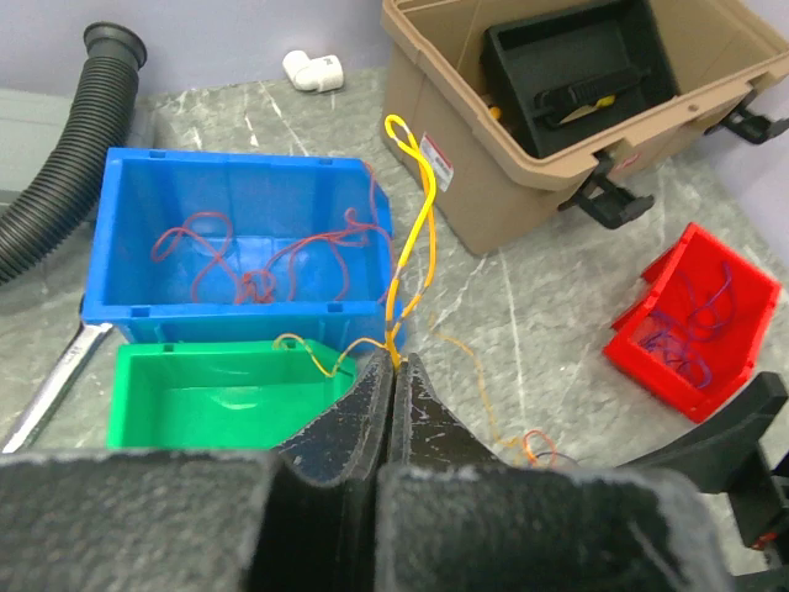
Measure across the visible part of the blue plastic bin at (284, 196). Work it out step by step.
Physical size ≈ 15.7 cm
Edge pixels: (235, 340), (243, 154)
Size in the image = sqrt((243 - 235)^2 + (340 - 154)^2) = 186 px
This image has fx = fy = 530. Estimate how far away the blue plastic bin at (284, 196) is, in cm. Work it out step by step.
Distance from the camera = focal length * physical size / size in the image = 530 * 15.7 / 186 = 44.7 cm
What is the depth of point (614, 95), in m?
0.705
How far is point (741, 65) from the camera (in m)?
0.651
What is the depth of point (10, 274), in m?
0.414
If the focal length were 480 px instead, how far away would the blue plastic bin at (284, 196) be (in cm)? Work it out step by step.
Distance from the camera = focal length * physical size / size in the image = 480 * 15.7 / 186 = 40.5 cm
